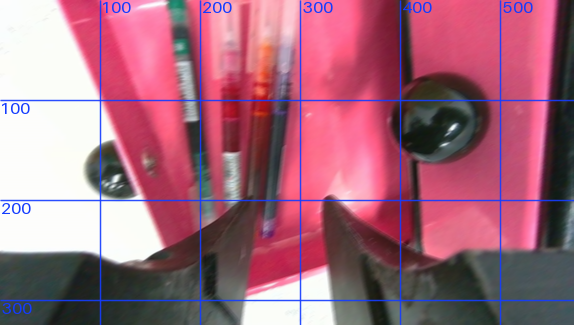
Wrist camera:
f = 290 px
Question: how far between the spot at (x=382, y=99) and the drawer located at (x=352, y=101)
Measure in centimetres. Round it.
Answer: ~2cm

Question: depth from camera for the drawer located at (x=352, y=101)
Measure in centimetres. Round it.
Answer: ~17cm

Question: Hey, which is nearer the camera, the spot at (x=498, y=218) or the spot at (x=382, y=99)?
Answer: the spot at (x=498, y=218)

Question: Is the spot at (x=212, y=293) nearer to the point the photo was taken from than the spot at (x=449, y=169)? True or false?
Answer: true

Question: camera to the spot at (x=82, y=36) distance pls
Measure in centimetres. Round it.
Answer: ~11cm

